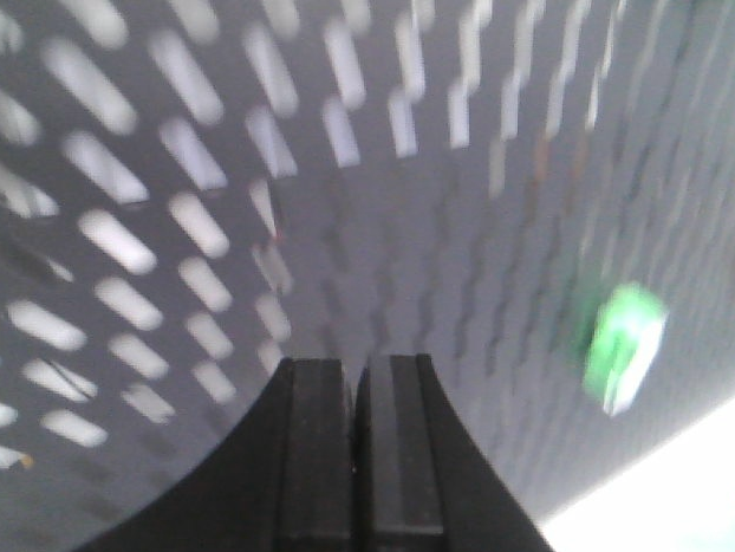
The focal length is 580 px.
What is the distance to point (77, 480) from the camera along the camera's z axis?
0.14 m

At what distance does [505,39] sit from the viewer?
0.14 m

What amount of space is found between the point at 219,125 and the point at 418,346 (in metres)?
0.10

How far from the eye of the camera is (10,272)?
105 millimetres

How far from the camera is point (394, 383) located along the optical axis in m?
0.10

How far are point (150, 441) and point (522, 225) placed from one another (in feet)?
0.40

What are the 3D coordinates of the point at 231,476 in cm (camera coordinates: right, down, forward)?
(-1.7, 2.5, 7.4)

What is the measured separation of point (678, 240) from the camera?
0.24 m

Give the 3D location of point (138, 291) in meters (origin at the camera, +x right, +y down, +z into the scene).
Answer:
(-0.048, 0.003, 0.122)

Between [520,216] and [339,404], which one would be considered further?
[520,216]

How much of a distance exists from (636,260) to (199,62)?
0.606ft

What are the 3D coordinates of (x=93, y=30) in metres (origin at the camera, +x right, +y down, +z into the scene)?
(-0.045, -0.040, 0.092)

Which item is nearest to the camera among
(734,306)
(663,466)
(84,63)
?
(84,63)

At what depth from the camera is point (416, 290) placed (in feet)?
0.55

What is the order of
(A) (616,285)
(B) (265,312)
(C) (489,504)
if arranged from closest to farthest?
(C) (489,504)
(B) (265,312)
(A) (616,285)

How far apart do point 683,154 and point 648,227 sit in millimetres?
29

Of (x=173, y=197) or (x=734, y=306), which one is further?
(x=734, y=306)

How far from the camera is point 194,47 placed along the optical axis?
10.2 centimetres

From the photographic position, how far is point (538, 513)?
323 millimetres

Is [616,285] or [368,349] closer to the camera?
[368,349]

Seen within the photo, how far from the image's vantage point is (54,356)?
0.394 ft

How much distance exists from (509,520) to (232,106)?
0.09 metres

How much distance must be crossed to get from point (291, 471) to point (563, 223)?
139mm
